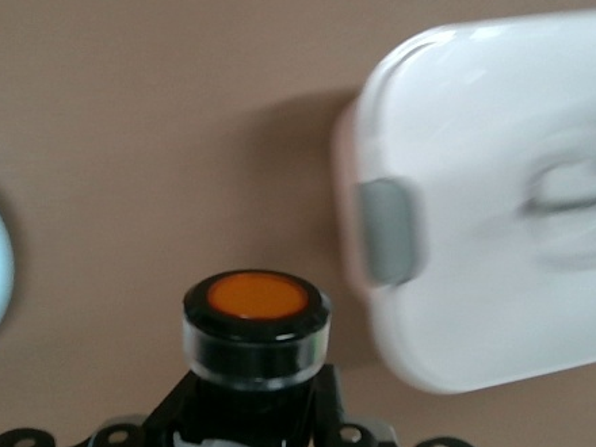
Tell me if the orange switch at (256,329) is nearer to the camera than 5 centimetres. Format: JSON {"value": false}
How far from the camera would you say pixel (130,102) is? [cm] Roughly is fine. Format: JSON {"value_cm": 42}
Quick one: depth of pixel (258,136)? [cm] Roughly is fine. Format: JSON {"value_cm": 45}
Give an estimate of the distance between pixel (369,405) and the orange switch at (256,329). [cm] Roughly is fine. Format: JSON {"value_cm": 42}
